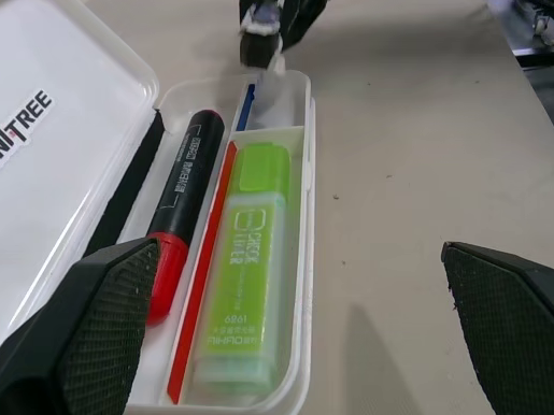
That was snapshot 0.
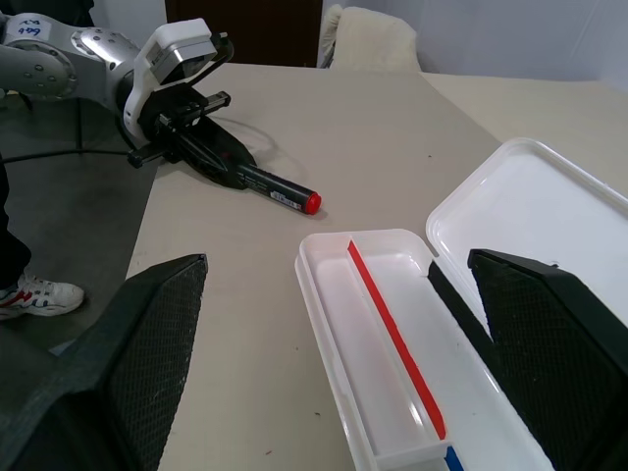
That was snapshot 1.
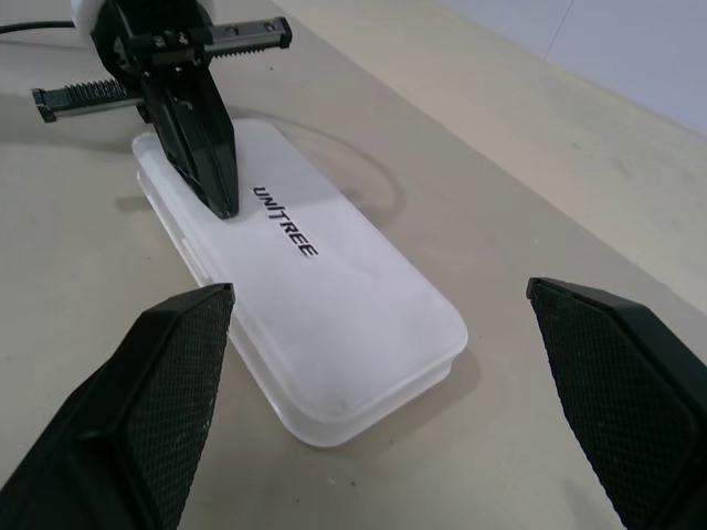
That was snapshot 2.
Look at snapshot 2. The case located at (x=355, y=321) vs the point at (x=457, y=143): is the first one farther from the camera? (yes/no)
no

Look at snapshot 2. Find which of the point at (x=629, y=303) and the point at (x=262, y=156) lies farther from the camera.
the point at (x=262, y=156)

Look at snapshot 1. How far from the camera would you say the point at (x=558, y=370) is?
2.7 in

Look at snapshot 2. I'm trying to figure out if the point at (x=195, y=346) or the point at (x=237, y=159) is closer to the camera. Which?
the point at (x=195, y=346)

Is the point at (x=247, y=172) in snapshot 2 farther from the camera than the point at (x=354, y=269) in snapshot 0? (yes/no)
yes

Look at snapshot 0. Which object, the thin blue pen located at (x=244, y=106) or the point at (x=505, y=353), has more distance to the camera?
the thin blue pen located at (x=244, y=106)

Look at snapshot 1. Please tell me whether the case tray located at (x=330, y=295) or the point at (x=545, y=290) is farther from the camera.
the case tray located at (x=330, y=295)

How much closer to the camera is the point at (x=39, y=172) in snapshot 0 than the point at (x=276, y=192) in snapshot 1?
6.3 in

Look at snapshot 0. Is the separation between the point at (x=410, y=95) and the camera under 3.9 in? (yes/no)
no

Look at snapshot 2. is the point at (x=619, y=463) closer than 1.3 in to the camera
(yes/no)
no

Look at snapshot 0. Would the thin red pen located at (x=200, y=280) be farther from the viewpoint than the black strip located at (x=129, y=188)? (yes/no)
no

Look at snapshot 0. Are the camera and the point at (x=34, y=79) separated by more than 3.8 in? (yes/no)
yes

